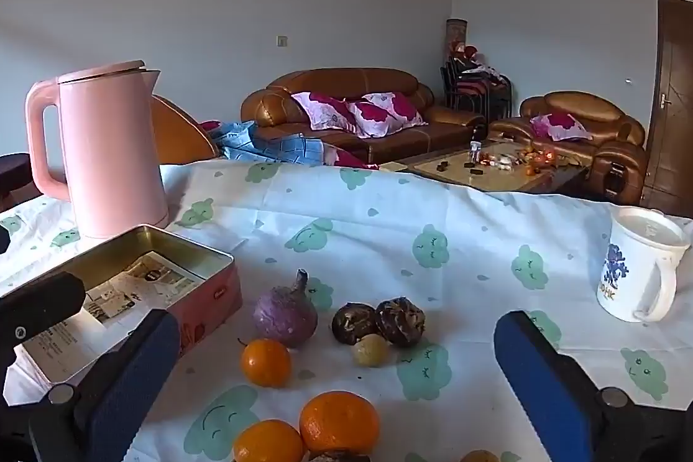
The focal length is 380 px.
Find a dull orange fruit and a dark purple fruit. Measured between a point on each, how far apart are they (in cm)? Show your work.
Dull orange fruit: pixel (336, 421), depth ≈ 18.9 cm
Dark purple fruit: pixel (353, 320), depth ≈ 29.5 cm
Gap in the image plane ≈ 3.2 cm
Depth gap = 29.5 - 18.9 = 10.6 cm
Distance = √(gap in the image plane² + depth gap²) = √(3.2² + 10.6²) = 11.1 cm
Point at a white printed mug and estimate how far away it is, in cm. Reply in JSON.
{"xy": [636, 286], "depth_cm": 27.8}
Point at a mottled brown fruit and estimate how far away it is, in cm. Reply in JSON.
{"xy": [398, 318], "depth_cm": 28.5}
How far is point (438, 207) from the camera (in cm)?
46.3
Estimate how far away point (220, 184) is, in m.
0.54
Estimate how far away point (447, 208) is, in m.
0.46
